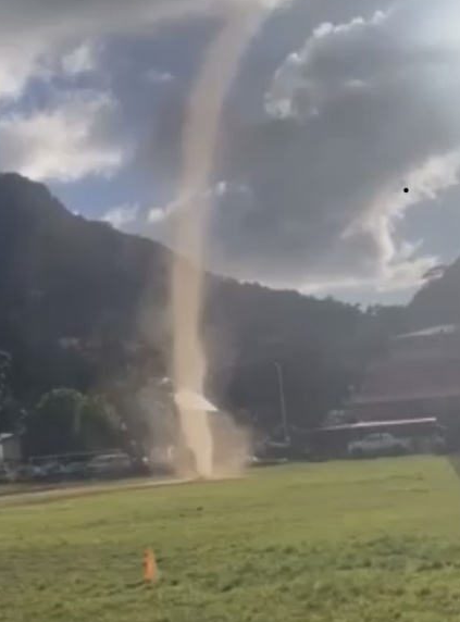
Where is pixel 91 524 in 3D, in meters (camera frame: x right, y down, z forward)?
(-2.43, 3.77, 23.04)

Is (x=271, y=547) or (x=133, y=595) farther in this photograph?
(x=271, y=547)

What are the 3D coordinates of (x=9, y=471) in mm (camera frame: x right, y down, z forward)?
(-12420, 9024, 73437)

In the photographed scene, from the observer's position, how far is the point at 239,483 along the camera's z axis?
38.5m

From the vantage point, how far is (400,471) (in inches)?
1460

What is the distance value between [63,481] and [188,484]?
16.8 meters

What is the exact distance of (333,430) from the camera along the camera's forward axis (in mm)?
72698

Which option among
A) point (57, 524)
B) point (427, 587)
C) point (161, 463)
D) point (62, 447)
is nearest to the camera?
point (427, 587)

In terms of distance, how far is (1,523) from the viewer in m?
25.7

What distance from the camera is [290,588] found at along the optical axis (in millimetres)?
12282

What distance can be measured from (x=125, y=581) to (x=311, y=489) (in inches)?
667

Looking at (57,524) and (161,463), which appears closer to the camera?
(57,524)

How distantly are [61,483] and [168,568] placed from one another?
1603 inches

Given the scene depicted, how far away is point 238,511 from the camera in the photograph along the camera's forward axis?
942 inches

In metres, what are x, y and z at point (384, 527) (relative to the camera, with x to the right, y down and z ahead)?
(2.07, 2.91, 17.64)

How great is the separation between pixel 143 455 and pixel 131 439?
8.34 ft

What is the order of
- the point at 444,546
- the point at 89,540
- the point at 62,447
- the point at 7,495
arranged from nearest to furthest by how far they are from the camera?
the point at 444,546 → the point at 89,540 → the point at 7,495 → the point at 62,447

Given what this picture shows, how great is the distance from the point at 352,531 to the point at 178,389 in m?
57.5

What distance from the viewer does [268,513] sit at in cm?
2269

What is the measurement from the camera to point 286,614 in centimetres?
1089

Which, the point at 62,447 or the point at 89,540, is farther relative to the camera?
the point at 62,447

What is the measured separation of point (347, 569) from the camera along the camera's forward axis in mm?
13388

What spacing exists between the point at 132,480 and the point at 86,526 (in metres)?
30.0
